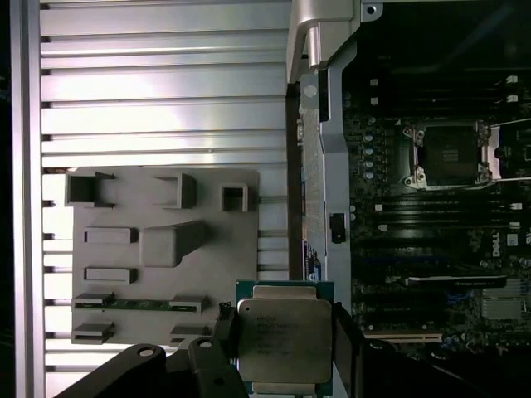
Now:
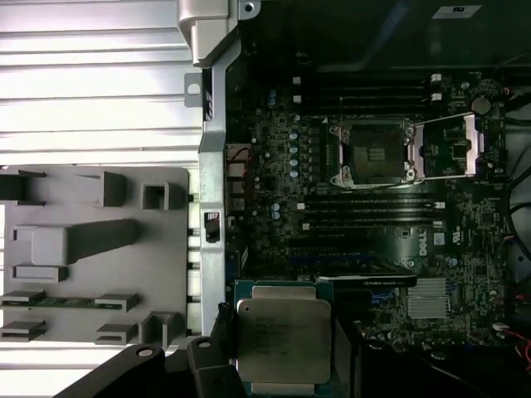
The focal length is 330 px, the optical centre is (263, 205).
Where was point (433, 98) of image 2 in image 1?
[509, 100]
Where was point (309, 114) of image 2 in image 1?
[382, 116]
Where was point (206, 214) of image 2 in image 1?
[331, 215]
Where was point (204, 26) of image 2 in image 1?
[326, 27]
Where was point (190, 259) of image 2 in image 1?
[260, 261]
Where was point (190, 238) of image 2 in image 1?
[260, 240]
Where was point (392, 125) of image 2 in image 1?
[465, 127]
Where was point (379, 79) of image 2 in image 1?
[452, 81]
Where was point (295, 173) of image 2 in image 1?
[371, 175]
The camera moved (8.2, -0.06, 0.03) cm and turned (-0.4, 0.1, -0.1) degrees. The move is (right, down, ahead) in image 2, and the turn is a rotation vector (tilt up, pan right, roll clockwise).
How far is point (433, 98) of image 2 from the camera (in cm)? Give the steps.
Same point in image 1: (509, 100)
Lens distortion: small
With the camera's turn undone = (509, 100) rotated by (0.4, -0.1, 0.1) degrees = (509, 98)
Disparity in x = 509 - 433 = 76 px
Pixels from centre = 509 - 263 = 246 px
Depth = (focal length · move right - pixels from centre · move ahead) / disparity = (330 · 8.2 - 246 · 0.03) / 76 = (2706 - 7.38) / 76 = 2698.62 / 76 = 35.5 cm
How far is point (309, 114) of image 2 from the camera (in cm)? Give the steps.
Same point in image 1: (382, 116)
Lens distortion: small
With the camera's turn undone = (382, 116) rotated by (0.4, -0.1, 0.1) degrees = (382, 114)
Disparity in x = 382 - 309 = 73 px
Pixels from centre = 382 - 263 = 119 px
Depth = (focal length · move right - pixels from centre · move ahead) / disparity = (330 · 8.2 - 119 · 0.03) / 73 = (2706 - 3.57) / 73 = 2702.43 / 73 = 37.0 cm
